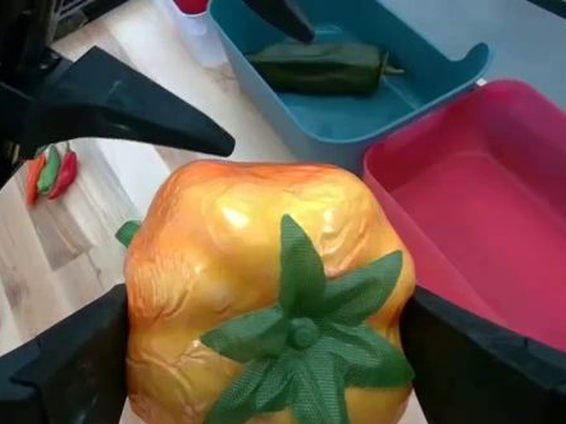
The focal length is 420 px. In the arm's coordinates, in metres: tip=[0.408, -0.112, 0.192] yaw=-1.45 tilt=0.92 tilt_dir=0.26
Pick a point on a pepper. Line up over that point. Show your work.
Pepper: at (268, 301)
Spot straight below the gripper: (268, 303)
Error right in the image ≈ 0.002 m
Error up in the image ≈ -0.008 m
Image right, in the arm's axes = (cos(yaw), sin(yaw)) = (cos(-1.45), sin(-1.45)) = (0.121, -0.993)
Image up, in the arm's axes = (-sin(yaw), cos(yaw)) = (0.993, 0.121)
Move = error right * image right + error up * image up = 0.002 * (0.121, -0.993) + (-0.008) * (0.993, 0.121) = (-0.008, -0.003) m
Target = tip + move = (0.408, -0.112) + (-0.008, -0.003) = (0.400, -0.115) m
Length of the move = sqrt((-0.008)^2 + (-0.003)^2) = 0.009 m
Lined up before moving (within 0.02 m)? 0.009 < 0.02, so yes
